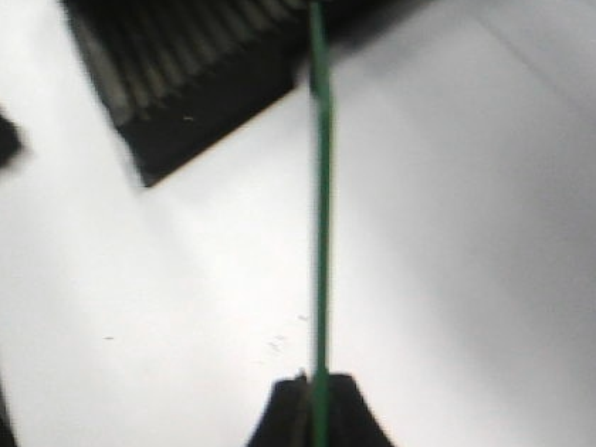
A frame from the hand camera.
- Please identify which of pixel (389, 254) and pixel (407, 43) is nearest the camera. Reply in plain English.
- Should be pixel (389, 254).
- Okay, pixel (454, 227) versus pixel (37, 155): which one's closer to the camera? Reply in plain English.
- It looks like pixel (454, 227) is nearer.
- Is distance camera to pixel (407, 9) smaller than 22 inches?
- yes
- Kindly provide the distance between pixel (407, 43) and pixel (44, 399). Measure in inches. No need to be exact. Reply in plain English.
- Around 10 inches.
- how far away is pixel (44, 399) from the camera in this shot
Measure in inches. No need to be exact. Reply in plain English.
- Depth: 13 inches.
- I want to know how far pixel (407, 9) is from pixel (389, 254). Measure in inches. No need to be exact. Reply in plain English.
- It comes to 5 inches.
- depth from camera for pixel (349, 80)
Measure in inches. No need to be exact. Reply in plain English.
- Roughly 14 inches from the viewpoint.
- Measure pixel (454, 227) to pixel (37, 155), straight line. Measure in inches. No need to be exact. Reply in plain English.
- Just about 10 inches.
